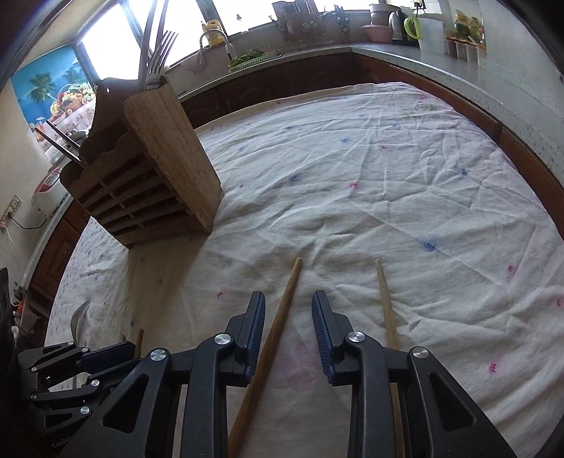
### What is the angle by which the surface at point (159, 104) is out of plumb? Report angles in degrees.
1°.

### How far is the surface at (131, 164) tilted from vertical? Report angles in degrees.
1°.

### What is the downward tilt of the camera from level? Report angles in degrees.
47°.

